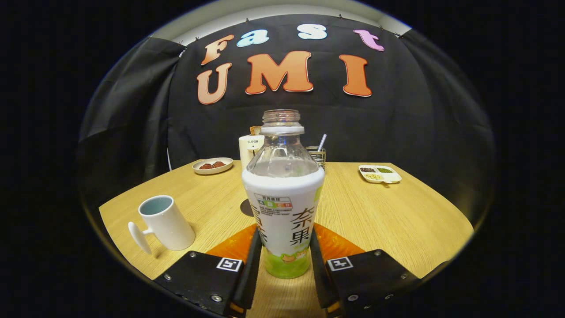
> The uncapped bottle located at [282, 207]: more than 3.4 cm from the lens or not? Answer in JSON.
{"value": true}
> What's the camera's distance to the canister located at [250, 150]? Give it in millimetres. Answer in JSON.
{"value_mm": 440}
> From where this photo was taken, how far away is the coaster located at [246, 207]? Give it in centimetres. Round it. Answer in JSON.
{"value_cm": 28}
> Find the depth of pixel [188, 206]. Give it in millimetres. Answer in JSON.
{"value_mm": 272}
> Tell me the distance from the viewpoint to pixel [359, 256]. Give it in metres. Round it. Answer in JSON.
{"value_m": 0.07}
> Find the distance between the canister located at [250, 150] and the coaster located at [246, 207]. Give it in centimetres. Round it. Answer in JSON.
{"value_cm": 22}
